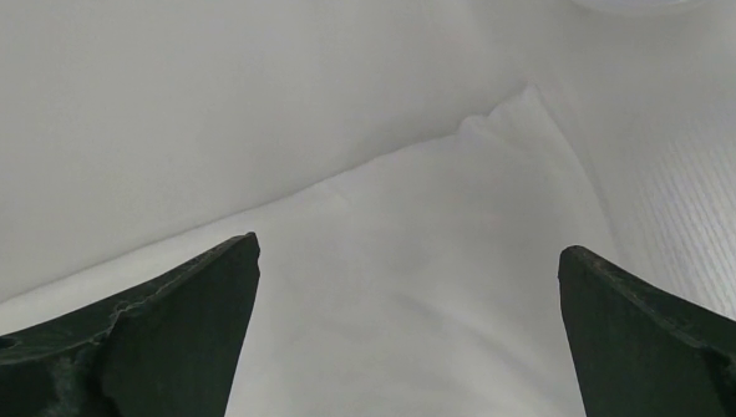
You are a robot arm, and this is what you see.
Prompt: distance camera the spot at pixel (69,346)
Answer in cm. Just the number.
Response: 7.9

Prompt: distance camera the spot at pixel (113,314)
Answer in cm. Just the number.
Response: 9.6

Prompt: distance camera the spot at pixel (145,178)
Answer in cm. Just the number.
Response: 33.2

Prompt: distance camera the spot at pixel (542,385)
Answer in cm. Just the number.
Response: 24.7

